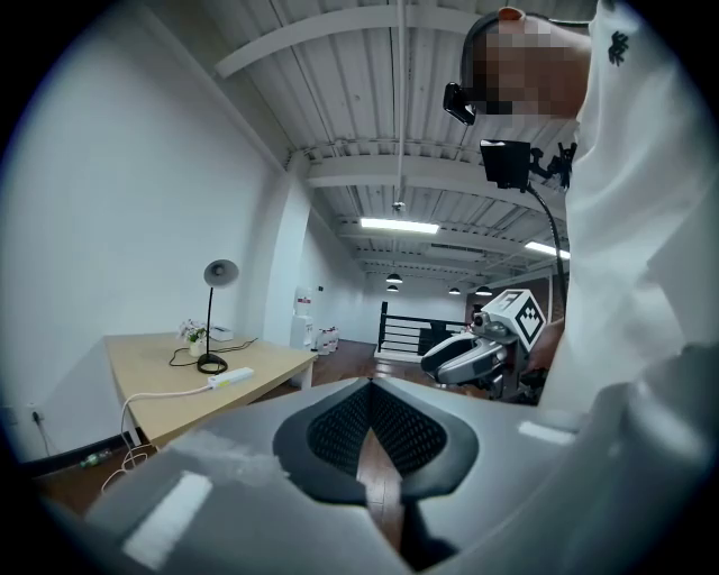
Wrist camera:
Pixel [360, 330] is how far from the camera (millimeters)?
It's roughly 4560 mm from the lens.

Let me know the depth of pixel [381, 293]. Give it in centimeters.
About 463.5 cm from the camera.

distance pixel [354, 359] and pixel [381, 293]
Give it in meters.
Roughly 2.083 m.

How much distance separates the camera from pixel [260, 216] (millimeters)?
Roughly 1561 mm from the viewpoint.

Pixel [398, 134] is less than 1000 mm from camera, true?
no

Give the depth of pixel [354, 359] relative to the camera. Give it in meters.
Around 3.100 m.

